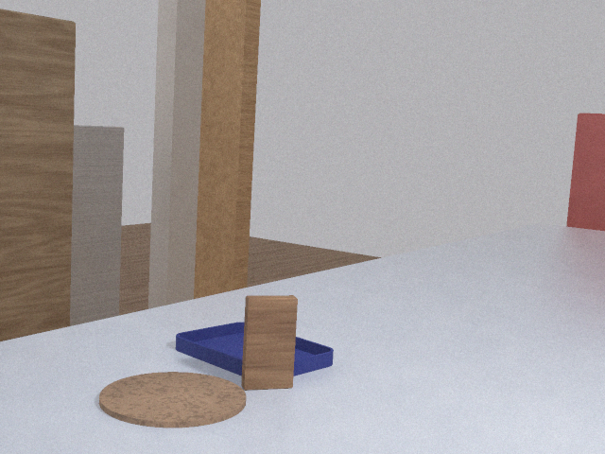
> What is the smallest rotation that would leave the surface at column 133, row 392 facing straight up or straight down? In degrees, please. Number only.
0
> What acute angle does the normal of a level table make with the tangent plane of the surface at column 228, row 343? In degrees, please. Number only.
90
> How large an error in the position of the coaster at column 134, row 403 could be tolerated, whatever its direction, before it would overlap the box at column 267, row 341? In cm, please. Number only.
0.4
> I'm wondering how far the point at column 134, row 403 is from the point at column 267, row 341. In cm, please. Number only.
10.2
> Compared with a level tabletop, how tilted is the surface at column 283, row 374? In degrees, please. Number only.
90
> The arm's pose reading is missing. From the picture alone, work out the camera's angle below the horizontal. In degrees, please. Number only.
7
